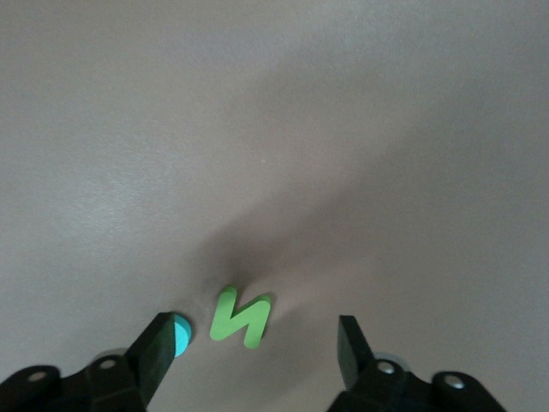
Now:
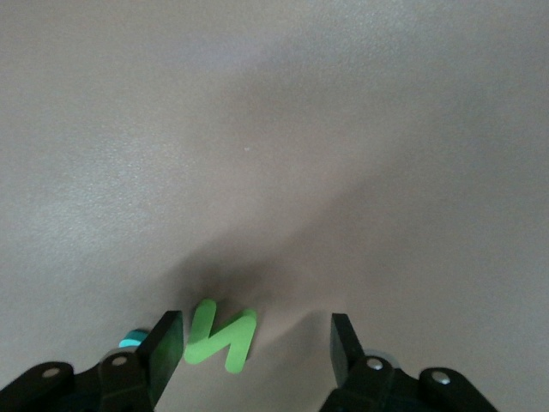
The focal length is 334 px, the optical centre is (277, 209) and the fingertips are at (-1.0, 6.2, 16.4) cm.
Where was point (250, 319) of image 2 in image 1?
[265, 304]
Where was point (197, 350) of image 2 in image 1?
[221, 329]
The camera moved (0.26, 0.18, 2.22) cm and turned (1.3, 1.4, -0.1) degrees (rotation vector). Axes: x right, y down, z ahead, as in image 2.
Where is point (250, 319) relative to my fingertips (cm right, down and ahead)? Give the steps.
Same point in image 1: (265, 304)
Lens distortion: small
Corrected for the turn = (265, 304) rotated by (-1.3, -1.4, 0.1) degrees = (257, 312)
Parallax in x = 257 − 250 = 7 px, too small to triangulate
Depth by eye ≈ 15.8 cm
Right of the camera = (x − centre x) × depth ÷ focal length = (250 − 277) × 15.8 ÷ 334 = -1.3 cm
Down from the camera = (y − centre y) × depth ÷ focal length = (319 − 209) × 15.8 ÷ 334 = 5.2 cm
Offset = (right, down, depth) − fingertips = (-1.3, 5.2, 15.8) − (-1.0, 6.2, 16.4) = (-0.3, -1.0, -0.6) cm
Between the fingers? maybe
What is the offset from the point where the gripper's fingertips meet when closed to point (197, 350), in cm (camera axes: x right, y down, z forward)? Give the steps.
Same point in image 1: (221, 329)
Lens distortion: small
Corrected for the turn = (221, 329) rotated by (-1.3, -1.4, 0.1) degrees = (212, 338)
Parallax in x = 212 − 197 = 15 px
Pixels from centre = 212 − 277 = -65 px
Depth = (focal length × move right − pixels from centre × move ahead) ÷ parallax = (334 × 0.26 − (-65) × 2.22) ÷ 15 = (86.84 − (-144.3)) ÷ 15 = 231.14 ÷ 15 = 15.4 cm
Right of the camera = (x − centre x) × depth ÷ focal length = (197 − 277) × 15.4 ÷ 334 = -3.7 cm
Down from the camera = (y − centre y) × depth ÷ focal length = (350 − 209) × 15.4 ÷ 334 = 6.5 cm
Offset = (right, down, depth) − fingertips = (-3.7, 6.5, 15.4) − (-1.0, 6.2, 16.4) = (-2.7, 0.3, -1.0) cm
Between the fingers? maybe
